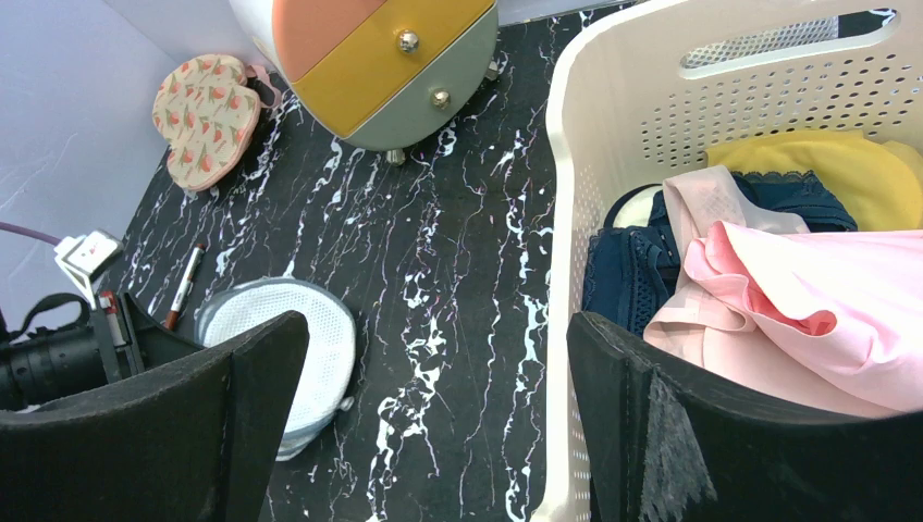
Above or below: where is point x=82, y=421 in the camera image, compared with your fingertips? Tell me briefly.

In the camera image, point x=82, y=421 is below the fingertips.

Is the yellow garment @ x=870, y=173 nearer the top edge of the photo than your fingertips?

Yes.

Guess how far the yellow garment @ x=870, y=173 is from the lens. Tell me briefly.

It's roughly 31.7 cm from the lens.

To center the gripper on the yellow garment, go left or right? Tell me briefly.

Hmm, right.

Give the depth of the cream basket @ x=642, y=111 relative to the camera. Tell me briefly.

Depth: 34.6 cm.

